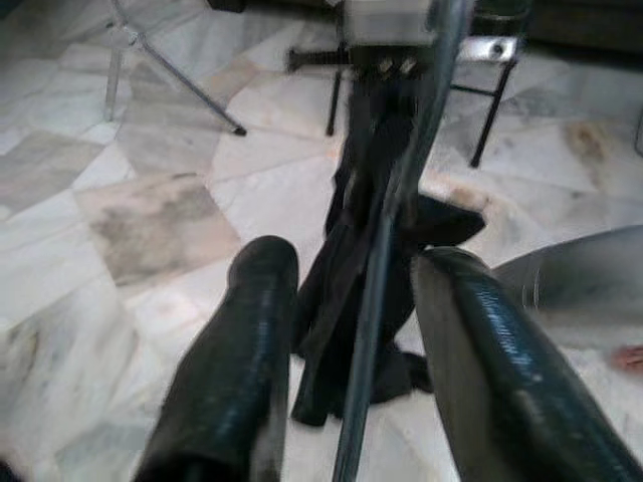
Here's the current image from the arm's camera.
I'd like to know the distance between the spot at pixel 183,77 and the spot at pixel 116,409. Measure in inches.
32.3 in
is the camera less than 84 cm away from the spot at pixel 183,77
No
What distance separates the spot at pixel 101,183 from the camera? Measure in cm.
114.8 cm
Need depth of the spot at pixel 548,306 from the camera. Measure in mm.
346 mm
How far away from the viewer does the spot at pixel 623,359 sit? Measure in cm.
86.5 cm
